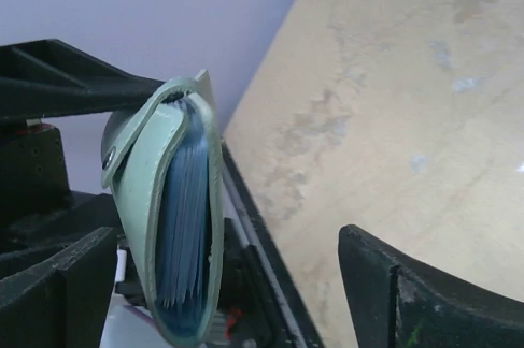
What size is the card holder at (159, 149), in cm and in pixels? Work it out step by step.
Real size ≈ 9.1 cm
Opposite edges: (159, 88), (167, 340)
Size in pixels = √((167 - 159)² + (340 - 88)²) = 252 px
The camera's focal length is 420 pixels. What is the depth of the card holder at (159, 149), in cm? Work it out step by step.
Depth = focal length · real size / size in pixels = 420 · 9.1 / 252 = 15.2 cm
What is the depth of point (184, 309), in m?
0.157
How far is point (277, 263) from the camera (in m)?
0.487
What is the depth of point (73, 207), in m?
0.221
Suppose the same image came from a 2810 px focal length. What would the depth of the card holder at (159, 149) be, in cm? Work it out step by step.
Depth = focal length · real size / size in pixels = 2810 · 9.1 / 252 = 101.5 cm
